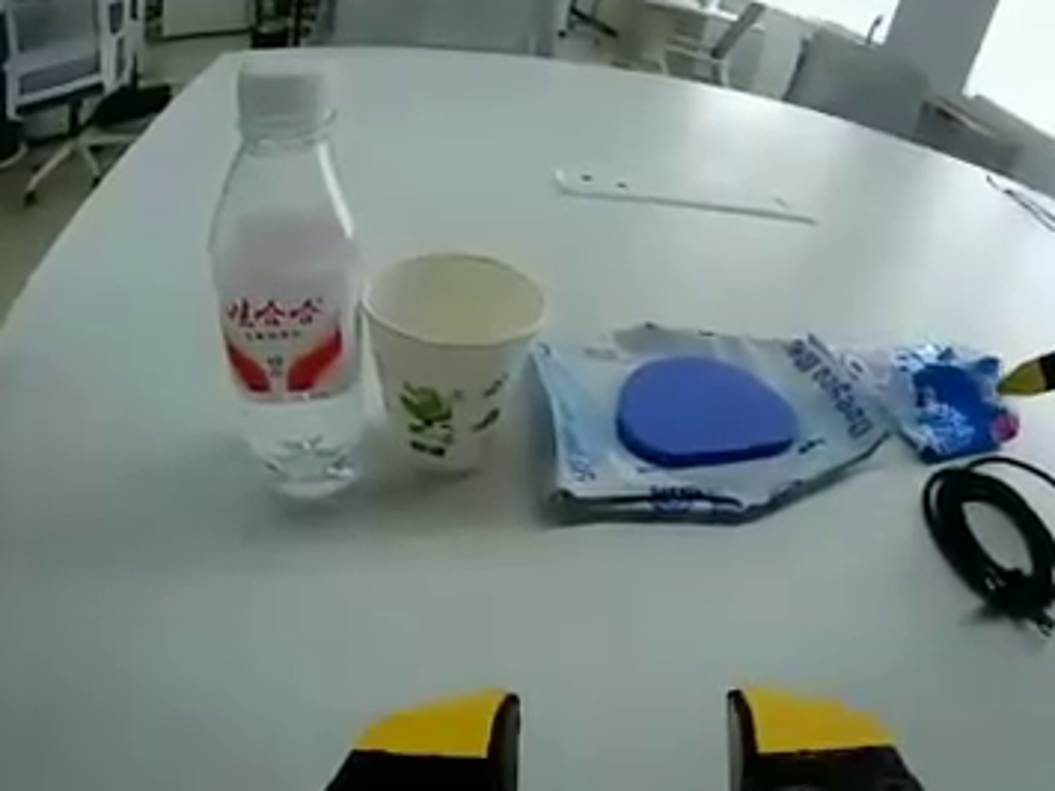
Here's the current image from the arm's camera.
1. Which do you think is wider in real life, the paper cup or the flat wet-wipe pack near 696,417?
flat wet-wipe pack
2. vertically in the picture, does the thin white strip go down or up to reach the blue tissue pack near 943,399?
down
3. Horizontally in the photo, is the path from the paper cup to the thin white strip to the right or to the left?
right
4. Which side is the paper cup on compared to the flat wet-wipe pack near 696,417 in the image, right or left?
left
